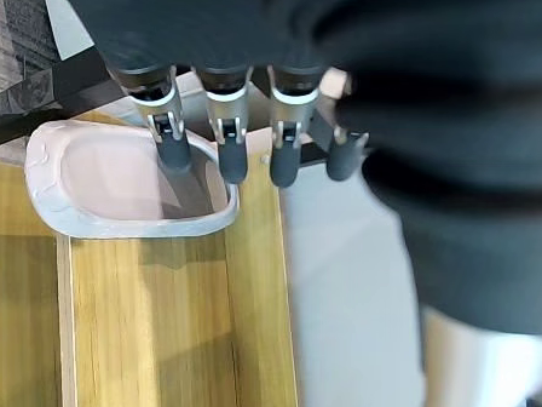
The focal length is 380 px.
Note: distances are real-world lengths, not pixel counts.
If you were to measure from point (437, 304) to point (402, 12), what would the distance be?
48 millimetres

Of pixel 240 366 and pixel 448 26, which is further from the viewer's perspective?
pixel 240 366

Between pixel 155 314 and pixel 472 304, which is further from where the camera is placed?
pixel 155 314

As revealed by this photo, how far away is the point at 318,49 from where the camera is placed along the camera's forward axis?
67mm

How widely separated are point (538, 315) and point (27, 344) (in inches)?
18.67

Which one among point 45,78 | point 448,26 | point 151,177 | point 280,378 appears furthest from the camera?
point 280,378

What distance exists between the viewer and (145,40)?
3.42 inches

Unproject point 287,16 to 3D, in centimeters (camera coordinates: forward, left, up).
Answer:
(6.6, -0.3, 3.2)

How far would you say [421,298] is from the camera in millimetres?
69

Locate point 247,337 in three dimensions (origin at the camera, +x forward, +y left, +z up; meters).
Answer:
(0.458, 0.029, -0.166)

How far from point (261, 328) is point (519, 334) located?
16.28 inches

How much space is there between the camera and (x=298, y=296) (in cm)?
44.8

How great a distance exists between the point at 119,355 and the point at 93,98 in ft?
0.667

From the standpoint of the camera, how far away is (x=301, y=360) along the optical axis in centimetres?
43.5

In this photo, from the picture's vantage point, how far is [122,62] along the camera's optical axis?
0.329ft

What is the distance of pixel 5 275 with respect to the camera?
398mm

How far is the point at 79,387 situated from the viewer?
0.285m
